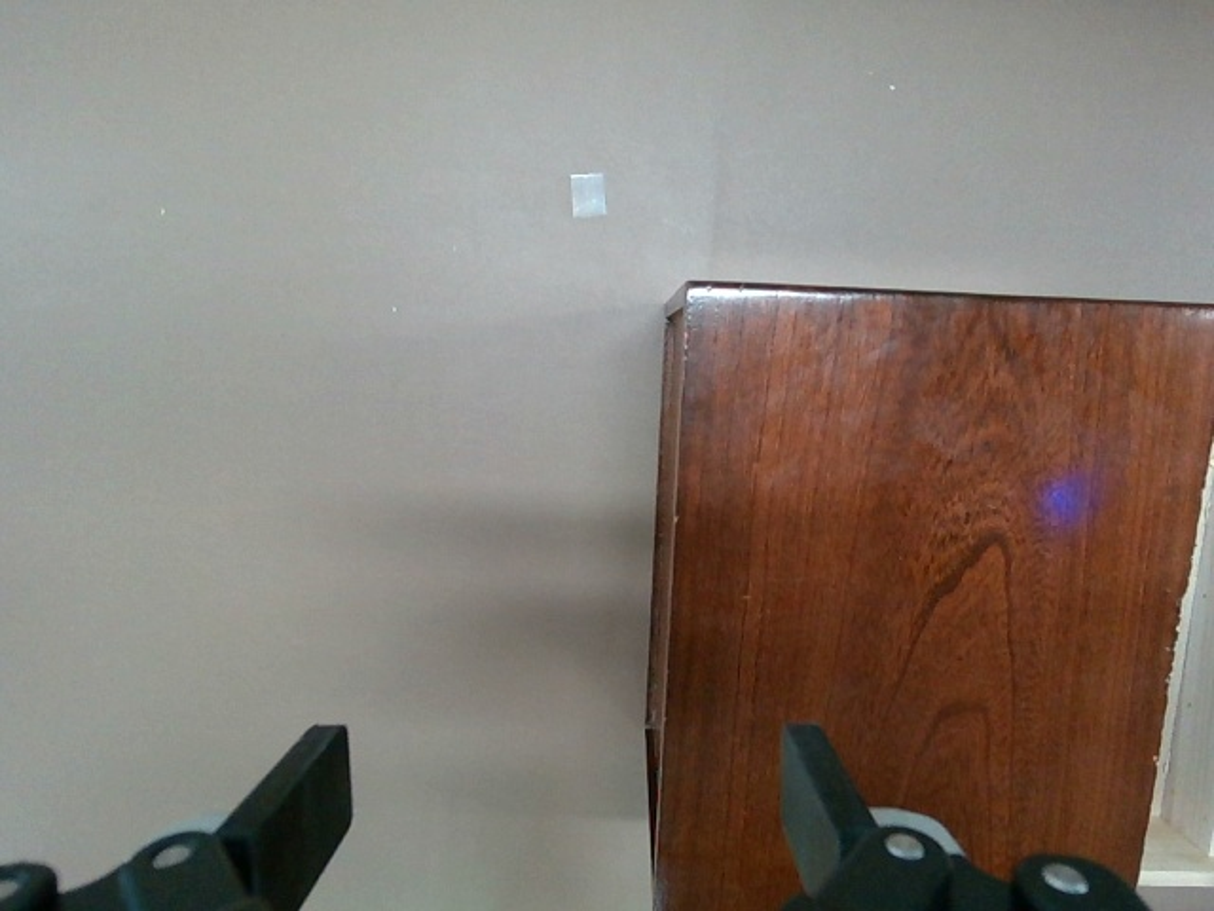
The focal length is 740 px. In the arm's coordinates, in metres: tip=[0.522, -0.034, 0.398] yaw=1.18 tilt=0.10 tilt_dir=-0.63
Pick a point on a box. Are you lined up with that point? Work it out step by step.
Box: at (930, 572)
Spot straight below the gripper: (611, 448)
Offset right in the image ≈ 0.161 m
Offset up in the image ≈ -0.031 m
Image right, in the arm's axes = (cos(yaw), sin(yaw)) = (cos(1.18), sin(1.18)) = (0.381, 0.925)
Image up, in the arm's axes = (-sin(yaw), cos(yaw)) = (-0.925, 0.381)
Move = offset right * image right + offset up * image up = 0.161 * (0.381, 0.925) + (-0.031) * (-0.925, 0.381) = (0.090, 0.137) m
New position = tip + move = (0.522, -0.034) + (0.090, 0.137) = (0.612, 0.103) m
Length of the move = sqrt(0.090^2 + 0.137^2) = 0.164 m
Lined up (within 0.02 m)? 0.164 >= 0.02, so no
